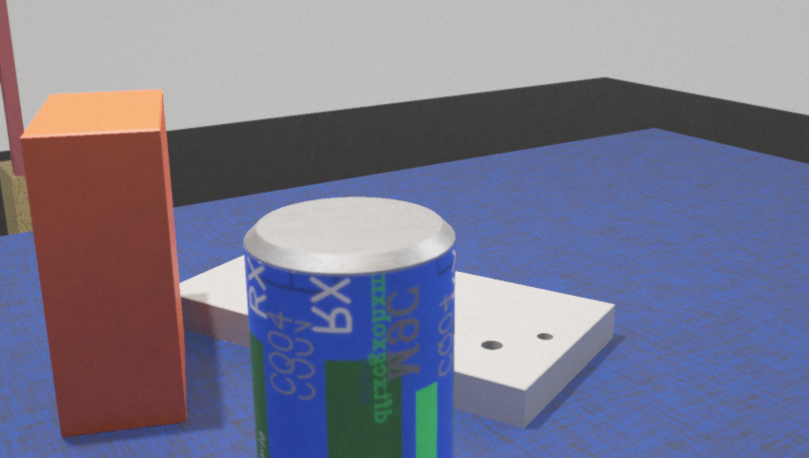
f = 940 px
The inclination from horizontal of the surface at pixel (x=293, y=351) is 90 deg.
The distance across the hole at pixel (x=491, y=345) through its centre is 0.4 in.
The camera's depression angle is 18 deg.
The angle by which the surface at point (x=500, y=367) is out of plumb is 90 deg.
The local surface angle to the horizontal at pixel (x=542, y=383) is 90 deg.
